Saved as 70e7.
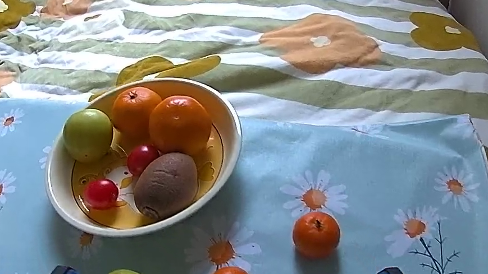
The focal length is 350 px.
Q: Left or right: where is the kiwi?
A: left
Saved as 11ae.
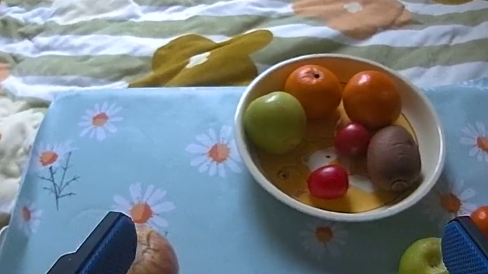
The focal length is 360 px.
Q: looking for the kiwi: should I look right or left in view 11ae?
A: right
